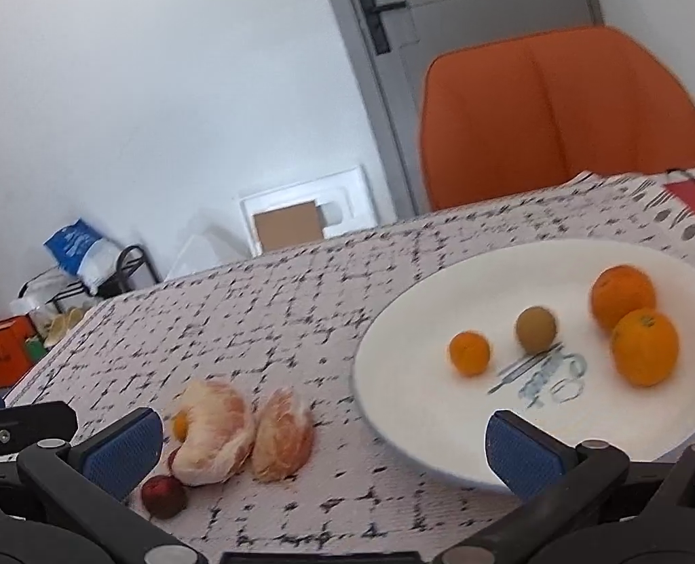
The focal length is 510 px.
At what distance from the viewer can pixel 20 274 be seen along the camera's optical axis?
81.68 inches

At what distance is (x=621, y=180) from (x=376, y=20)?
128.7 cm

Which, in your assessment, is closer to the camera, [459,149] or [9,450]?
[9,450]

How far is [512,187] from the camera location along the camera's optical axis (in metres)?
0.72

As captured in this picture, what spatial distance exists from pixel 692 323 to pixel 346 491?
0.20m

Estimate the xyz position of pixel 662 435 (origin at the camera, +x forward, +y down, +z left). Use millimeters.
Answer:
(179, 65, -136)

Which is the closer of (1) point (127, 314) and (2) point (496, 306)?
(2) point (496, 306)

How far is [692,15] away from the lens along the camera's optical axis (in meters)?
0.87

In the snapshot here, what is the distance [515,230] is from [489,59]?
0.44 metres

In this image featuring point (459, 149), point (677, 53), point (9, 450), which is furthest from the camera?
point (677, 53)

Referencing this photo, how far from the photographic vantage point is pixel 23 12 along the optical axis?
60.33 inches

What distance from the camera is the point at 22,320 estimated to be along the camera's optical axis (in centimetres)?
200.1

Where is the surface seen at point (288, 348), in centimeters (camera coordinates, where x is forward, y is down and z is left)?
(36.9, 4.9, 4.3)

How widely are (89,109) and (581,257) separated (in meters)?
1.95

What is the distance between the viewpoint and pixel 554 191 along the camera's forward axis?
1.605 feet

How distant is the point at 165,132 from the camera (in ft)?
5.75

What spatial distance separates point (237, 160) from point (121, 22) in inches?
27.87

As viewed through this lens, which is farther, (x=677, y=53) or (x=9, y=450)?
(x=677, y=53)

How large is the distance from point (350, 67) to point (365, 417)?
5.160 ft

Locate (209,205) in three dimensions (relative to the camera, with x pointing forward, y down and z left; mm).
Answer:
(1864, -295, 522)

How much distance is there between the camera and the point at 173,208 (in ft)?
6.19

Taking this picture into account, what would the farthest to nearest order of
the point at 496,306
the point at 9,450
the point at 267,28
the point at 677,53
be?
the point at 267,28 > the point at 677,53 > the point at 496,306 > the point at 9,450

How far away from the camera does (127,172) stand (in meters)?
1.83
